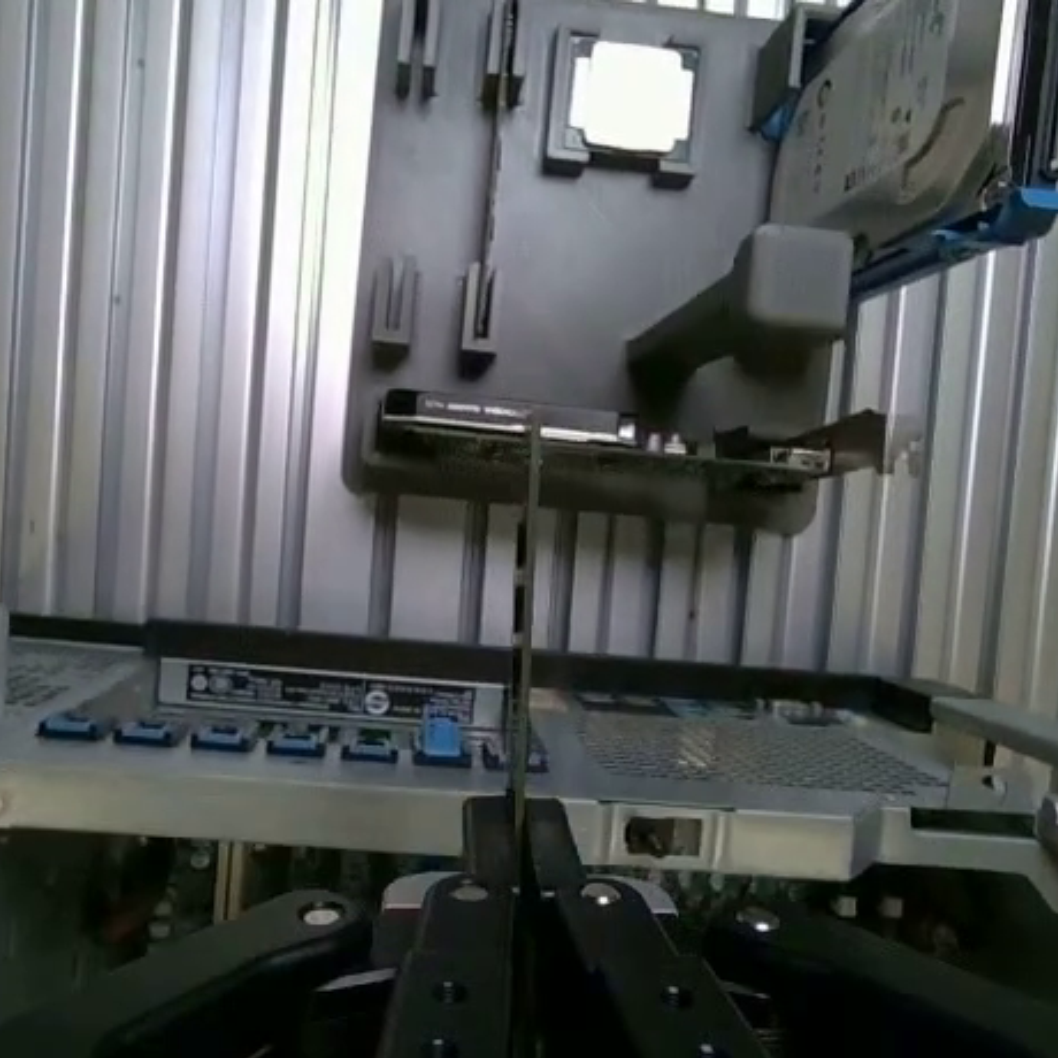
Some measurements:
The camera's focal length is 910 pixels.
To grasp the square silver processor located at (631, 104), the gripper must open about 49 mm.
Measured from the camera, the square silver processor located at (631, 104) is 365 mm away.
